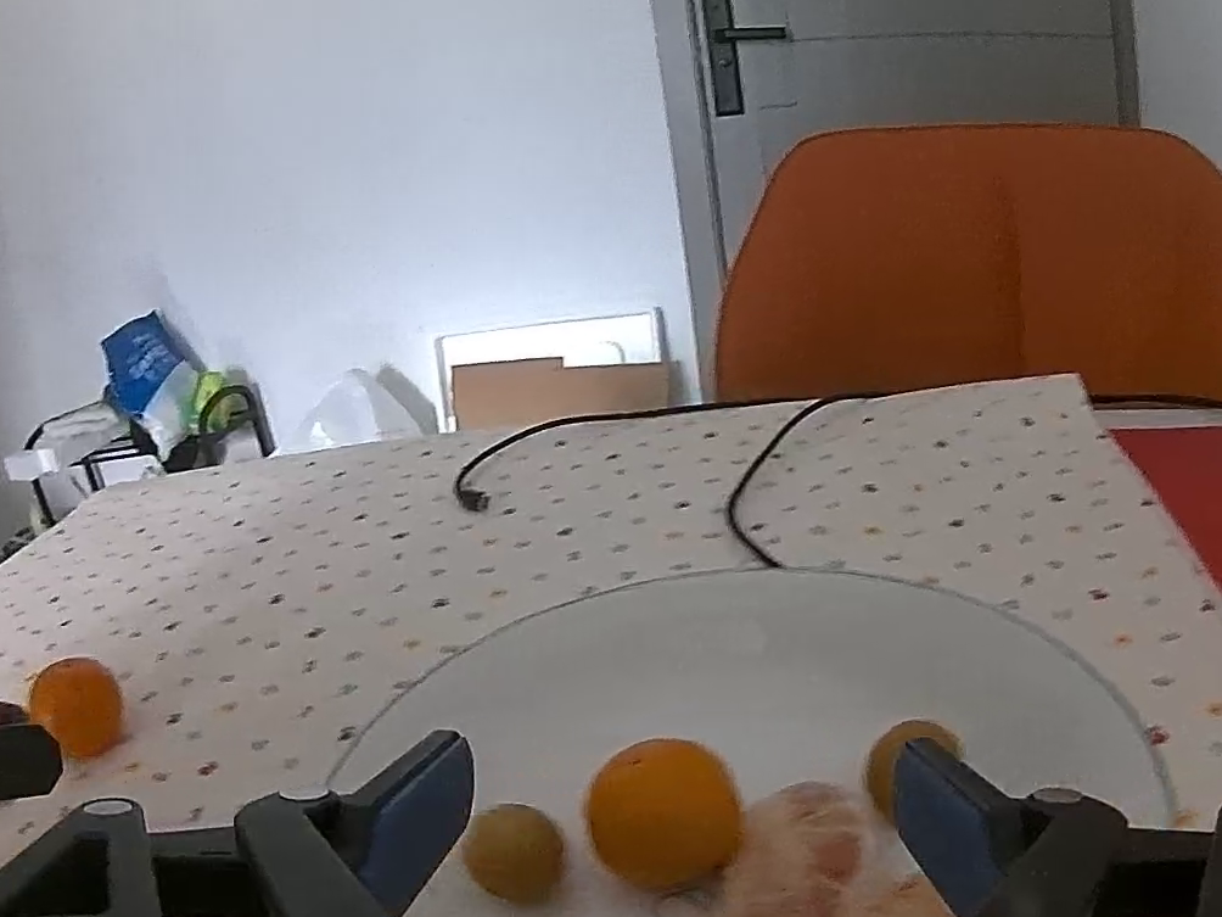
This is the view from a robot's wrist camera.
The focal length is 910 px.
Is the small round orange fruit near (662,806) or is the white plate the farther one from the camera?
Answer:
the white plate
width of the small round orange fruit near (662,806)? A rough figure will do.
Answer:
around 37 millimeters
